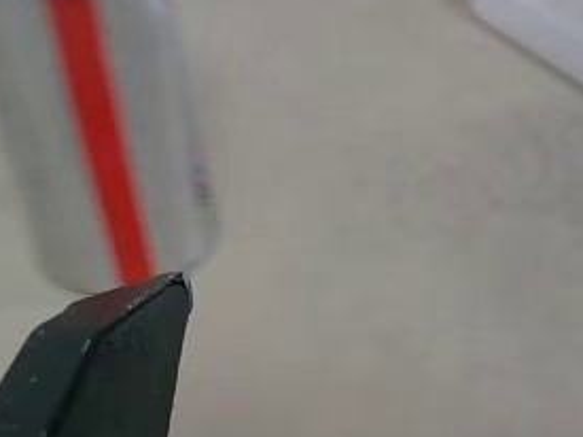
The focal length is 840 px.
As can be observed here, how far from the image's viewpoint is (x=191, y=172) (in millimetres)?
224

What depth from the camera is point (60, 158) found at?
20.6cm

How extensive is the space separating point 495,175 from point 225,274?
3.59 inches

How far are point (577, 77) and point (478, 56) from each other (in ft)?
0.12

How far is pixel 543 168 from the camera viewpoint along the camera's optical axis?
0.26 metres

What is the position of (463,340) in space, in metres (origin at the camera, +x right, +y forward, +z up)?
(0.045, 0.214, -0.032)

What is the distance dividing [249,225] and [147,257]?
37 millimetres

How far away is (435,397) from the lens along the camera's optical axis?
20.1 centimetres

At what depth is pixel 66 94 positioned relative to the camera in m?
0.20

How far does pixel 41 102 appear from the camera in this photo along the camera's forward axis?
0.651 ft

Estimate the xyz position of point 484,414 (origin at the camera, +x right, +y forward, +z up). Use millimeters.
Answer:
(47, 197, -47)

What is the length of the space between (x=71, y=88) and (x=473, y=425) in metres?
0.12

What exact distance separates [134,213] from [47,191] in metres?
0.02

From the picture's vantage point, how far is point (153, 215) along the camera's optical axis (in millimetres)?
220

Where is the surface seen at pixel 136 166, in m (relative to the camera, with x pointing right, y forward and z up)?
(-0.037, 0.210, 0.012)

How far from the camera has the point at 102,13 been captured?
18.7 cm

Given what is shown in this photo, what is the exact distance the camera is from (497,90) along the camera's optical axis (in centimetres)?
29.4
